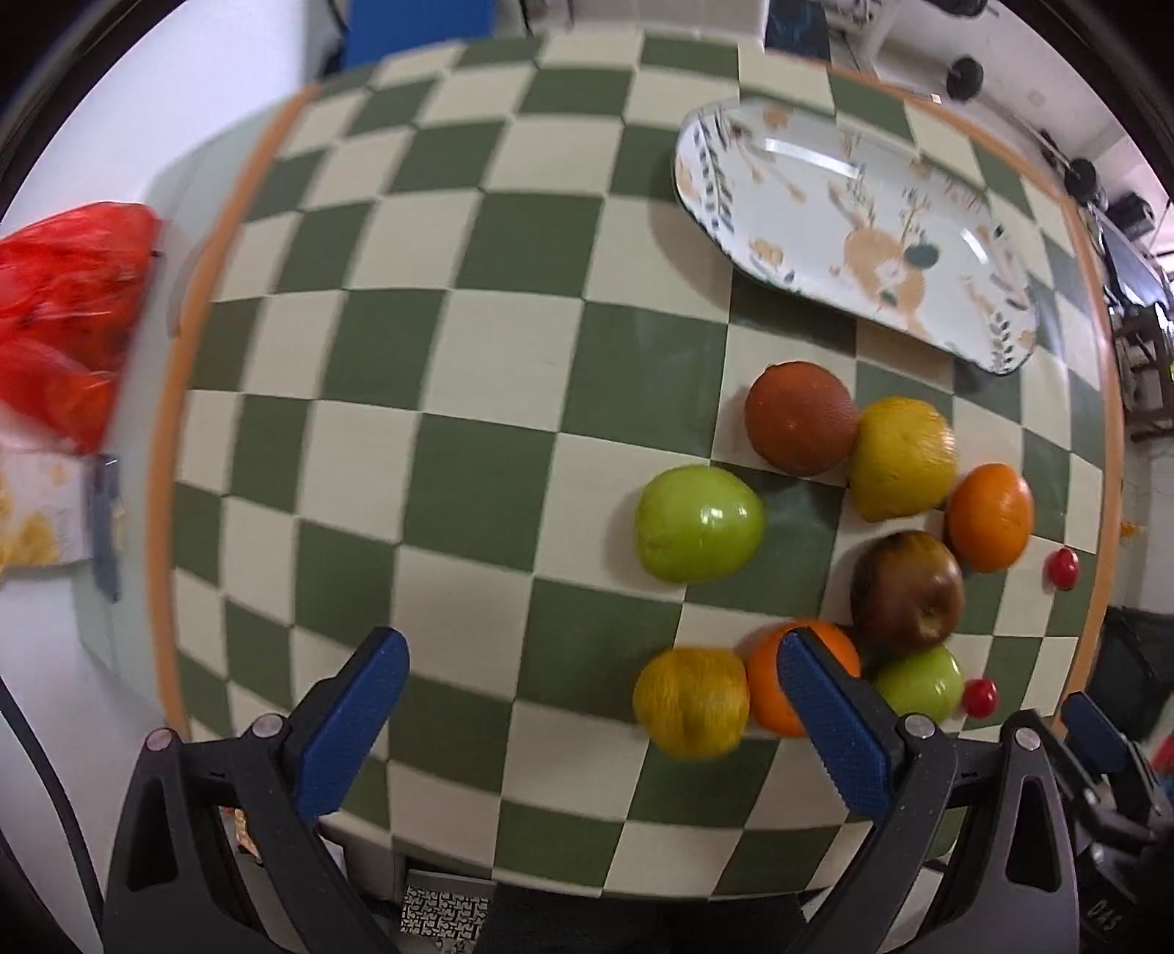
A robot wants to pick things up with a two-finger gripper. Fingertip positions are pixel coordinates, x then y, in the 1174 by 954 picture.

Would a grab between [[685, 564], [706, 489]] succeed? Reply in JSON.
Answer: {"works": false, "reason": "too_narrow"}

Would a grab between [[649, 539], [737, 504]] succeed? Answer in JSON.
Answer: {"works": false, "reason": "too_narrow"}

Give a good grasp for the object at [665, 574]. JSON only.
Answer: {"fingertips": [[666, 602], [723, 451]]}

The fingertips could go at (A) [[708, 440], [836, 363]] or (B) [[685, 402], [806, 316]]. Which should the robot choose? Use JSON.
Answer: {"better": "A", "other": "misses"}

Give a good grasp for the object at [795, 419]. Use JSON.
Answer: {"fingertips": [[759, 352], [819, 493]]}

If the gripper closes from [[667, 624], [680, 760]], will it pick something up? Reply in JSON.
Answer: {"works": true}

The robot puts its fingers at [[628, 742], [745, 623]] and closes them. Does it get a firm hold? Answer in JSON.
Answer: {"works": true}

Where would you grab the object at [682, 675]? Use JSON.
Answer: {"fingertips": [[681, 613], [688, 765]]}

